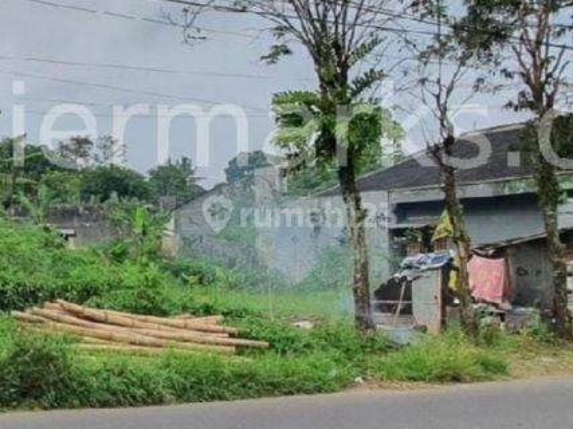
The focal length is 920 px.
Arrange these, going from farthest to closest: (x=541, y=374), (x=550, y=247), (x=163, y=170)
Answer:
1. (x=163, y=170)
2. (x=550, y=247)
3. (x=541, y=374)

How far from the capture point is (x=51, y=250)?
15611 mm

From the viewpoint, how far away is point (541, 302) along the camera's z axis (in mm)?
18182

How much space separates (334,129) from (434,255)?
664 cm

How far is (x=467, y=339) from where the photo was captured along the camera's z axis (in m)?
11.9

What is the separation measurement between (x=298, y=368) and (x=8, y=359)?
286cm

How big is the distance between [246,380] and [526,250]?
11.2 meters

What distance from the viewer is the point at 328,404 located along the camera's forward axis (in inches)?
328

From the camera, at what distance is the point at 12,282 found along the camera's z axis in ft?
43.1

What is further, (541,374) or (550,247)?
(550,247)

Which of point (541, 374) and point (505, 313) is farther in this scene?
point (505, 313)

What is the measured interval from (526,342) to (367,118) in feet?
12.8

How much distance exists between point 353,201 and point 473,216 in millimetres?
10761

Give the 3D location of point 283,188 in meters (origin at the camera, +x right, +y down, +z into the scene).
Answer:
(-0.08, -0.81, 28.44)

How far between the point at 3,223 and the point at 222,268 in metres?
5.55

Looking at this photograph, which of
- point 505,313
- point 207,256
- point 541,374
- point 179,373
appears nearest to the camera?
point 179,373

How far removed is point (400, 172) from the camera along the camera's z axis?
89.2ft

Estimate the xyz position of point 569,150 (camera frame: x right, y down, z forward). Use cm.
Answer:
(443, -100, 1438)

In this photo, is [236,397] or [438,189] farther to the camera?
[438,189]

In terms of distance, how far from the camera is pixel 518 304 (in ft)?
61.2

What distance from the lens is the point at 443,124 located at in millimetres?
13392

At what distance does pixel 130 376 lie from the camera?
8380 millimetres

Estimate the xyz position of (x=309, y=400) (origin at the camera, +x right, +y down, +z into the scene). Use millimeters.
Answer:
(213, 1735, 8615)
